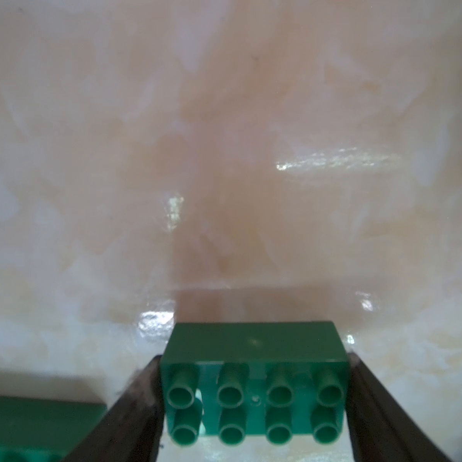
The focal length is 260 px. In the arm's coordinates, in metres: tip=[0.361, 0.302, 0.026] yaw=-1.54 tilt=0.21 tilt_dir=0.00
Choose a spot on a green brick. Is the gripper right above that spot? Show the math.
Green brick: pixel (255, 352)
Spot straight below the gripper: (252, 373)
Gap right in the image ~ 0.000 m
Gap up in the image ~ 0.012 m
Image right, in the arm's axes = (cos(yaw), sin(yaw)) = (cos(-1.54), sin(-1.54)) = (0.031, -1.000)
Image up, in the arm's axes = (-sin(yaw), cos(yaw)) = (1.000, 0.031)
Move = gap right * image right + gap up * image up = 0.000 * (0.031, -1.000) + 0.012 * (1.000, 0.031) = (0.012, 0.000) m
Target = tip + move = (0.361, 0.302) + (0.012, 0.000) = (0.373, 0.302) m
Length of the move = sqrt(0.012**2 + 0.000**2) = 0.012 m
Lined up (within 0.02 m)? 0.012 < 0.02, so yes
